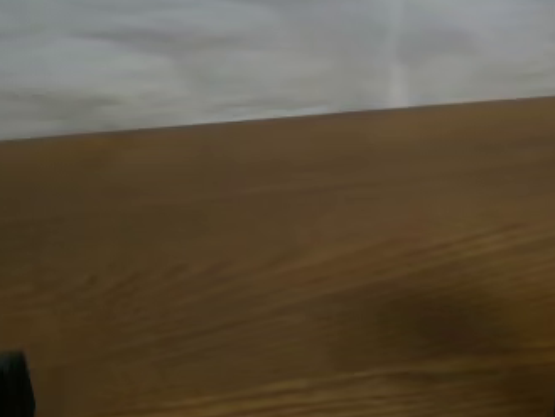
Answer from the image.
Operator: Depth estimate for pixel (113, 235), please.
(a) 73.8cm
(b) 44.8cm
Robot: b
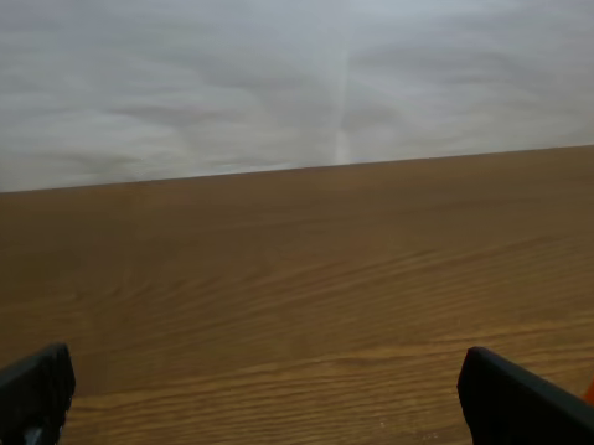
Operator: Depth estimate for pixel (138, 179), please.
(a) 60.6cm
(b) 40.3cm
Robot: a
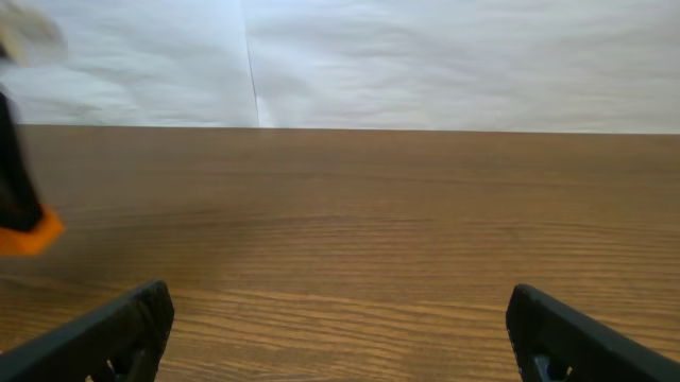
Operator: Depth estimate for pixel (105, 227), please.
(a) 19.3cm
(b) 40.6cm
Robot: b
